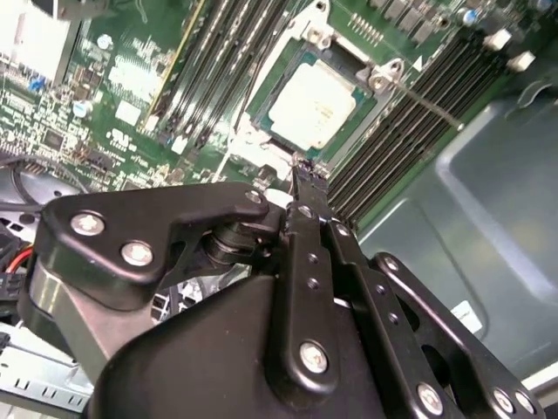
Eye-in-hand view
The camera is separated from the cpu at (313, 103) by 0.21 metres.
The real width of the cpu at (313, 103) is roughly 0.04 metres.
